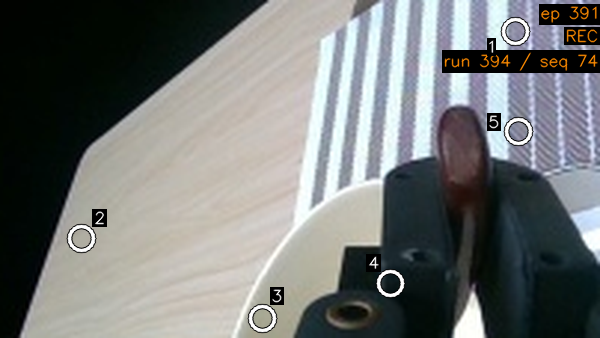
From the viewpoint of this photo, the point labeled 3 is 24 centimetres away.
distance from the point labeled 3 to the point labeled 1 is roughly 16 centimetres
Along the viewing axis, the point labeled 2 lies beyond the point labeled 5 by 45 centimetres.
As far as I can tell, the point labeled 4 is 8 centimetres from the camera.
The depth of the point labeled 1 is 28 centimetres.
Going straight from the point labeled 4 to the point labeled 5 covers 20 centimetres.
